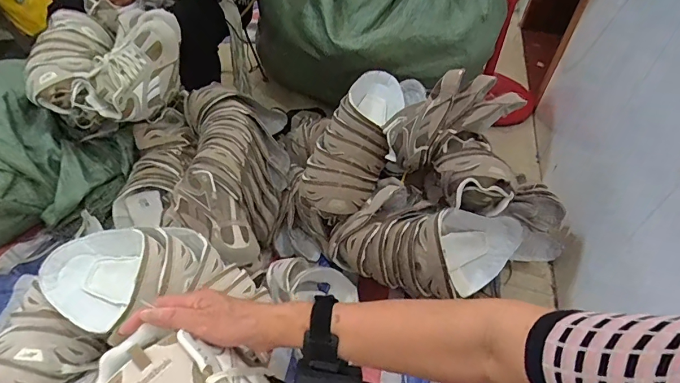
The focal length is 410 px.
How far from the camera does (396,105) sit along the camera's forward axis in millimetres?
1017

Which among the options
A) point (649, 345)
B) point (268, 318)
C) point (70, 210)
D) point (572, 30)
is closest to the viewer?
point (649, 345)

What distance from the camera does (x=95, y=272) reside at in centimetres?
72.3

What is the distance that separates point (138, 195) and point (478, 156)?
75.6 centimetres

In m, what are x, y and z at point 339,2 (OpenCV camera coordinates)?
(-0.002, -0.511, 1.110)

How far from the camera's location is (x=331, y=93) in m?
1.321

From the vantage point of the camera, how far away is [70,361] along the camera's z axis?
0.680 meters

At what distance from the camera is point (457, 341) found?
363 mm

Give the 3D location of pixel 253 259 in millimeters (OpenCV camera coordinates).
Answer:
(-189, 149, 897)

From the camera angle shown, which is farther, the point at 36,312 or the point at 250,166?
the point at 250,166

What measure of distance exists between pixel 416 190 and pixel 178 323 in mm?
680

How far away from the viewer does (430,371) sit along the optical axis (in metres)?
0.377

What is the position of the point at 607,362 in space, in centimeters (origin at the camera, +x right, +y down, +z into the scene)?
(16.1, 10.3, 24.7)

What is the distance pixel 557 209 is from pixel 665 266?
25.7 centimetres

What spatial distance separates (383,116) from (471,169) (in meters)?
0.311

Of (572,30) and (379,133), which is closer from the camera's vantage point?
(379,133)

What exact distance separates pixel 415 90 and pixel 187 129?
56.0cm

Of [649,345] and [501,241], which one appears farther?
[501,241]

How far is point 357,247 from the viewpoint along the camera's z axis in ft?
2.751

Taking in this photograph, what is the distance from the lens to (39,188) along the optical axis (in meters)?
0.907

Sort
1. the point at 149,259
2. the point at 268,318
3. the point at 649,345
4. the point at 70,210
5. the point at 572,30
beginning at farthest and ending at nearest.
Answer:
the point at 572,30
the point at 70,210
the point at 149,259
the point at 268,318
the point at 649,345

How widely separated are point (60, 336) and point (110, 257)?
0.145m

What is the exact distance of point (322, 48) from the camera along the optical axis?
1.127 meters
